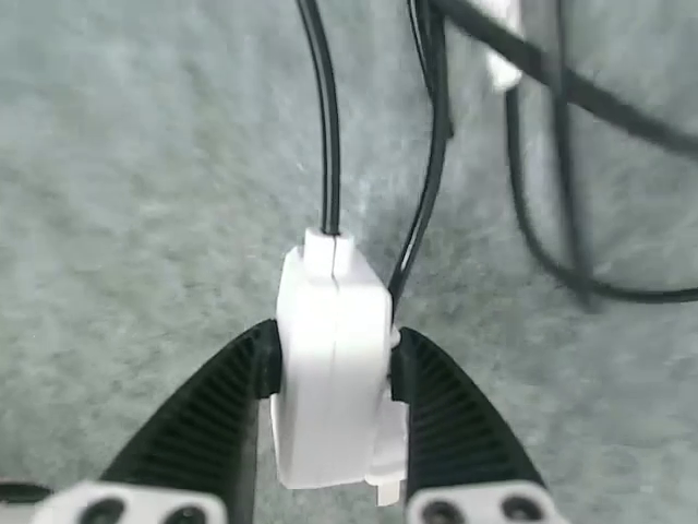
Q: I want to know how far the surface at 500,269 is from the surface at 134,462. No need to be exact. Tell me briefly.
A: About 123 mm apart.
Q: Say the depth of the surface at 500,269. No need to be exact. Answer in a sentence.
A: The surface at 500,269 sits about 165 mm away.
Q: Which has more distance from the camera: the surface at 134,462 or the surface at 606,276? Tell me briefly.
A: The surface at 606,276, I'd say.
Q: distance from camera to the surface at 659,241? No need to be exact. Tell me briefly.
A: Estimated at 164 mm.
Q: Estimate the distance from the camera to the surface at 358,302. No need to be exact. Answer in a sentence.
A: The camera is 112 mm from the surface at 358,302.
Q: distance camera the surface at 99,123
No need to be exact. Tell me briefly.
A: Roughly 140 mm from the viewpoint.
